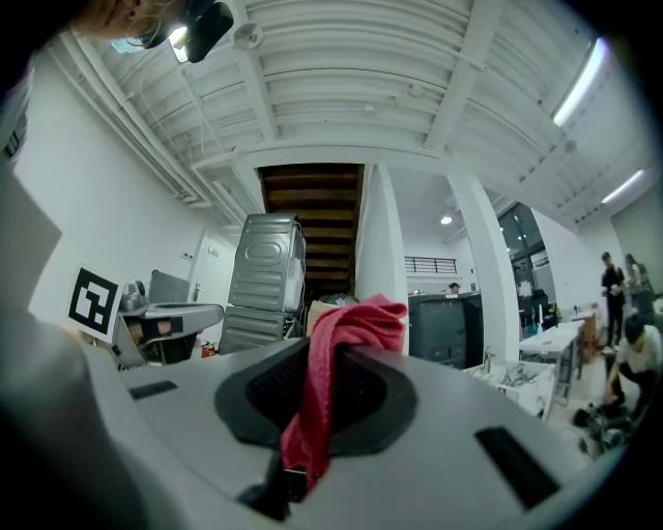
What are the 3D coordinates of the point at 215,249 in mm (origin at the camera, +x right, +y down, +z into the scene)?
(-2073, -290, 2692)

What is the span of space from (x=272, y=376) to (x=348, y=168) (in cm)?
206.3

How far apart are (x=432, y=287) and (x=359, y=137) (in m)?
4.08

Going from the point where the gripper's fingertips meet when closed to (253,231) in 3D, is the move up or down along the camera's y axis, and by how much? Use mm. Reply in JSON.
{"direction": "up", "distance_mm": 348}

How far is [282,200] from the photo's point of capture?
191.9 centimetres

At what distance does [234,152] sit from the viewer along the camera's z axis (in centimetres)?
129.6

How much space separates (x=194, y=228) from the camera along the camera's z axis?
211.6cm

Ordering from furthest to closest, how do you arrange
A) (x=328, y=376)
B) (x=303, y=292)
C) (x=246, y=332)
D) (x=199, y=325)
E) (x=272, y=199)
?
(x=272, y=199) → (x=303, y=292) → (x=246, y=332) → (x=199, y=325) → (x=328, y=376)

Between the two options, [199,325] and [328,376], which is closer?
[328,376]

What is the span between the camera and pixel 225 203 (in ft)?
6.71

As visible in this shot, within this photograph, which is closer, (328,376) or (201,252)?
(328,376)

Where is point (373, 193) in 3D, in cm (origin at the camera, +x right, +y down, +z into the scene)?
(59.9, -85.5, 171.5)

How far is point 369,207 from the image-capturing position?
6.308ft

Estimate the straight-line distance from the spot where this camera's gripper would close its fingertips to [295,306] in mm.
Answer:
1211

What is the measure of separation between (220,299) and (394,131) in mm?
3841

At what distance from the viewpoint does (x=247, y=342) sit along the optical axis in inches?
40.22

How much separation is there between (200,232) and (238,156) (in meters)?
1.62

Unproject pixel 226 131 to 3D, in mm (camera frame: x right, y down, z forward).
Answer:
(-1047, -1445, 1227)

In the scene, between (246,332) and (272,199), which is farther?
(272,199)

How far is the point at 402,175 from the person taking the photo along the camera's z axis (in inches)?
83.52

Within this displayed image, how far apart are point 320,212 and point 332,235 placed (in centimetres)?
35.8

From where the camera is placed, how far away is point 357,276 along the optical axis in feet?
8.78

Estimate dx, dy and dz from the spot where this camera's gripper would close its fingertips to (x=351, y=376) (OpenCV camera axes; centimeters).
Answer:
(2.5, 1.5, -2.4)

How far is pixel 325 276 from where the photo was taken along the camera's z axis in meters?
2.70

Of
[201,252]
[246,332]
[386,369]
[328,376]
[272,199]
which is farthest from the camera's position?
[201,252]

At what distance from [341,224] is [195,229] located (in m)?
2.37

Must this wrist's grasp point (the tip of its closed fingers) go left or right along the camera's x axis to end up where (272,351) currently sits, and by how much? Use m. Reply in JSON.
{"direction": "left", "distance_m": 0.023}
